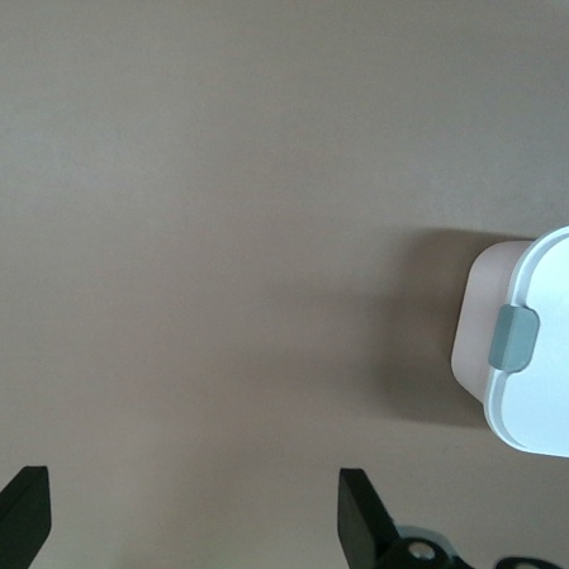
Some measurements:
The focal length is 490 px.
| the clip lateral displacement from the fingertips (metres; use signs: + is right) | 0.293 |
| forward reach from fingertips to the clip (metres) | 0.315 |
